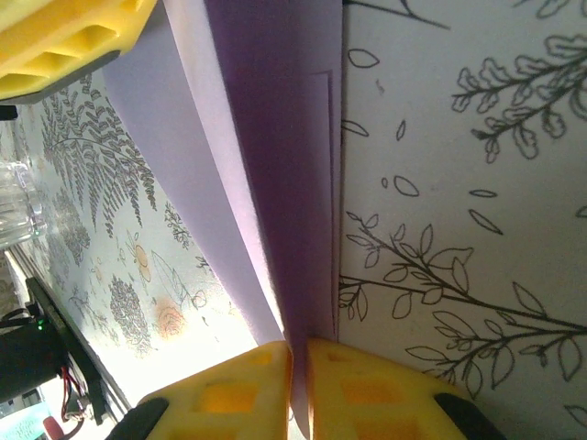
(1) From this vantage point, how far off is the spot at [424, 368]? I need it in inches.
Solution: ~2.8 inches
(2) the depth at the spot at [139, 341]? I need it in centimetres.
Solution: ~19.7 centimetres
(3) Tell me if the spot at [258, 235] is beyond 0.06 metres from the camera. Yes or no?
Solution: yes
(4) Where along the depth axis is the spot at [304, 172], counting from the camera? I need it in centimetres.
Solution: ~7.7 centimetres
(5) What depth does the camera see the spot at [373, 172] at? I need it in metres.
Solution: ~0.067 metres
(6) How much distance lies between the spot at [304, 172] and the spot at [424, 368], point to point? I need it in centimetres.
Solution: ~4.7 centimetres
